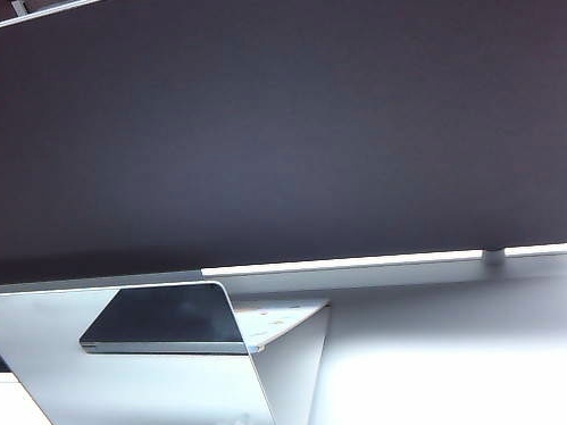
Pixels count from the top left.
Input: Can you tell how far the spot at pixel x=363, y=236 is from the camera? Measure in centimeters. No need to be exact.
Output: 57
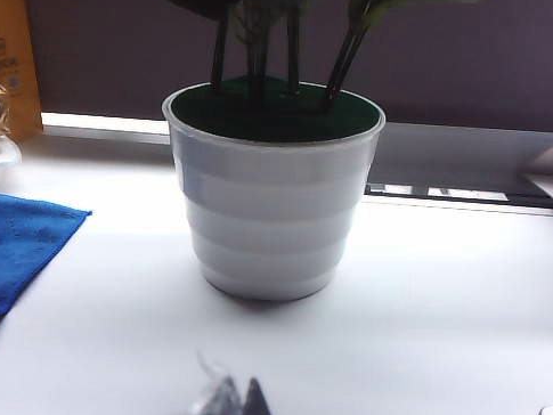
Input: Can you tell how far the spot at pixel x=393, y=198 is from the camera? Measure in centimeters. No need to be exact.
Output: 56
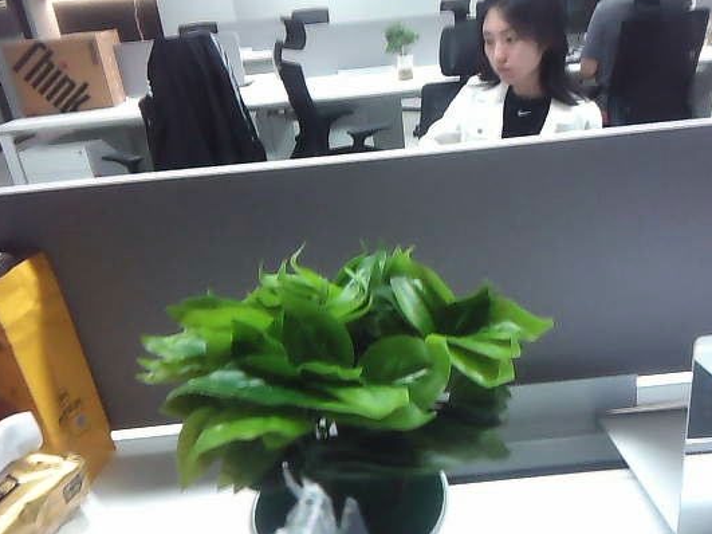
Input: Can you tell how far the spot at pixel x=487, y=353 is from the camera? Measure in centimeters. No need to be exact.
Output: 38
